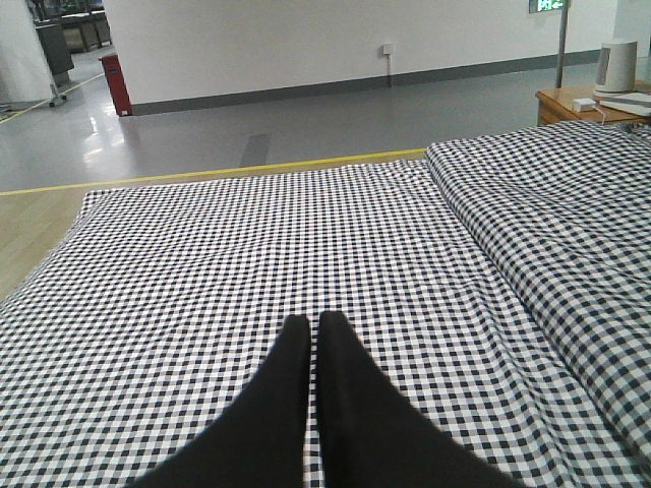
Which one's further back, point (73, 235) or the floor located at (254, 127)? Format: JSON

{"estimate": "floor located at (254, 127)"}

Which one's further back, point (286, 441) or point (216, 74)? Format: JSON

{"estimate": "point (216, 74)"}

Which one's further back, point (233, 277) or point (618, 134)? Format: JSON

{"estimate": "point (618, 134)"}

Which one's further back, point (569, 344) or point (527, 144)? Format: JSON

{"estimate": "point (527, 144)"}

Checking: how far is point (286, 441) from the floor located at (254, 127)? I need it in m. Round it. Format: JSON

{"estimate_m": 3.8}

